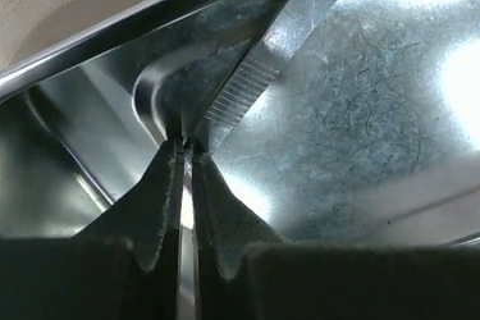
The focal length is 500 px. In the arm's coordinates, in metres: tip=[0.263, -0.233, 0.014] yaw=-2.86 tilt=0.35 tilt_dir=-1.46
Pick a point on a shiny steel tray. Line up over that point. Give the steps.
Shiny steel tray: pixel (429, 119)
Going straight down, the gripper lands at: (188, 154)
Error right in the picture ~ 0.073 m
Error up in the picture ~ 0.010 m
Picture right, in the arm's axes = (cos(yaw), sin(yaw)) = (cos(-2.86), sin(-2.86)) = (-0.961, -0.278)
Picture up, in the arm's axes = (-sin(yaw), cos(yaw)) = (0.278, -0.961)
Move = error right * picture right + error up * picture up = 0.073 * (-0.961, -0.278) + 0.010 * (0.278, -0.961) = (-0.067, -0.030) m
New position = tip + move = (0.263, -0.233) + (-0.067, -0.030) = (0.196, -0.263) m
Length of the move = sqrt((-0.067)**2 + (-0.030)**2) = 0.073 m
Lined up to begin with (within 0.02 m)? 0.073 >= 0.02, so no
